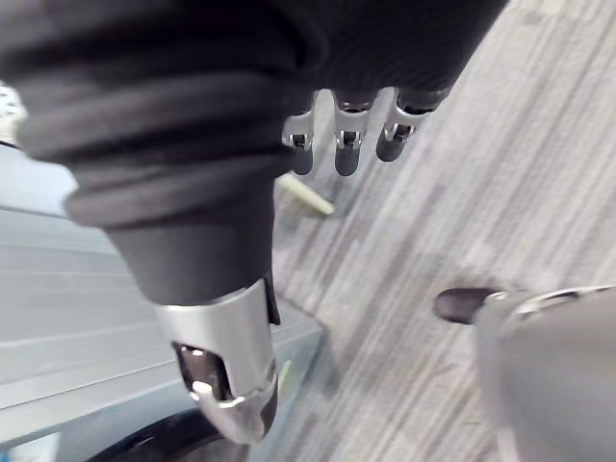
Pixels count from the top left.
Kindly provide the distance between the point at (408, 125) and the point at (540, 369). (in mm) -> approx 161 mm
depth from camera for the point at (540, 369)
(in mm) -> Close to 170 mm.
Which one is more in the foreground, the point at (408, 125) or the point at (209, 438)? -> The point at (408, 125), it seems.
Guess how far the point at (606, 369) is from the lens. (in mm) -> Approximately 131 mm.
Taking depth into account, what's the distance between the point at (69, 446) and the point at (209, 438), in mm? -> It comes to 171 mm.
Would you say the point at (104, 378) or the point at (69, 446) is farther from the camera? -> The point at (104, 378) is further.
